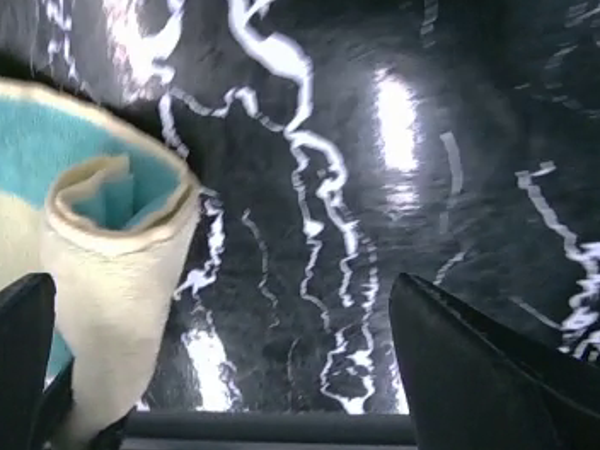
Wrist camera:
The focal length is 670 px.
Estimate how far the spot at pixel (161, 154) lies from the towel at (0, 215) in the physical scene. Use millimeters. Roughly is fine.
=> roughly 73 mm
Is the camera closer to the spot at pixel (496, 173) than to the dark rail at (358, 428)? Return a boolean.
=> true
The towel at (0, 215) is how far from the camera? Use millimeters. Roughly is fine.
=> roughly 259 mm
The spot at pixel (173, 109) — depth? Use millimeters. Roughly is fine.
=> roughly 248 mm
Which is farther from the spot the photo was taken from, the spot at pixel (401, 157) or the spot at pixel (503, 333)?
=> the spot at pixel (401, 157)
What distance separates the spot at pixel (161, 154) from the camera? Use millimeters. Roughly is fine.
=> roughly 250 mm
I want to know how far the spot at pixel (442, 2) is from the camera. Use millimeters. Roughly is fine.
=> roughly 221 mm
